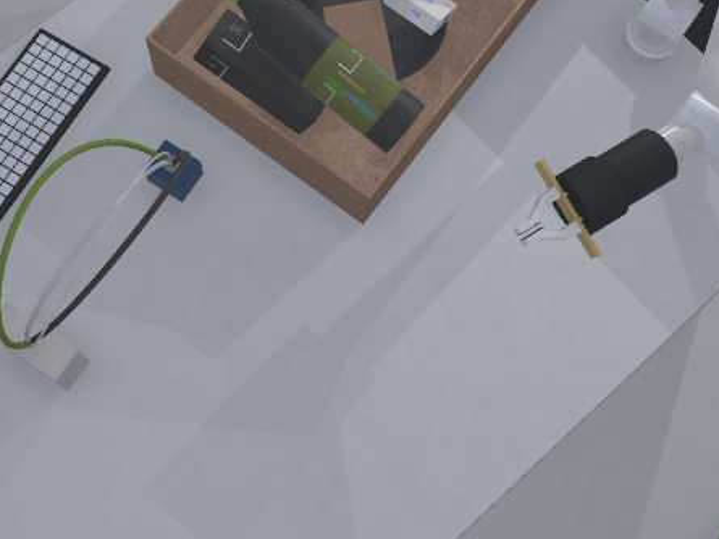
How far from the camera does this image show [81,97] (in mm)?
1527

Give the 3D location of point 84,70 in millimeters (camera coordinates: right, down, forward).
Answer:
(-420, -306, 1538)

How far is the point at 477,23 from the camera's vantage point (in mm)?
1621

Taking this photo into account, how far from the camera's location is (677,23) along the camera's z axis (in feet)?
4.96

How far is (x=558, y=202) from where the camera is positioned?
124.8 centimetres

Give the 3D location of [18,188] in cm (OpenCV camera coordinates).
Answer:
(-50.3, -12.0, 148.3)

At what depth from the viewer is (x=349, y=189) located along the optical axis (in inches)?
56.30

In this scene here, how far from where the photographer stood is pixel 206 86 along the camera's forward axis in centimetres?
145.2

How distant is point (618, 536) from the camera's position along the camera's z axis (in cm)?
217.4

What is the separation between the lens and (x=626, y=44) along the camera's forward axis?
5.285 feet

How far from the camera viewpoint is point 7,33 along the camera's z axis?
7.739 feet
